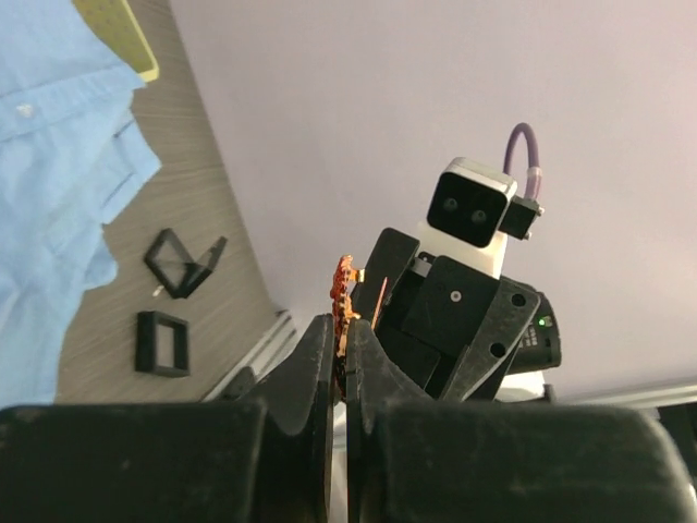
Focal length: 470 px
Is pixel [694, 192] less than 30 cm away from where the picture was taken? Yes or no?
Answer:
no
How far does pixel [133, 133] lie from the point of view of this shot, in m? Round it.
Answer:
approximately 0.60 m
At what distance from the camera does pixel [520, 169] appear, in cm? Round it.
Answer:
approximately 75 cm
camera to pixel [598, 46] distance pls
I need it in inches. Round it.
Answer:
approximately 27 in
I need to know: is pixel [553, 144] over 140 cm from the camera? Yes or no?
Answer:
no
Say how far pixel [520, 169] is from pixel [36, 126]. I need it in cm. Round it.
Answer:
approximately 65 cm
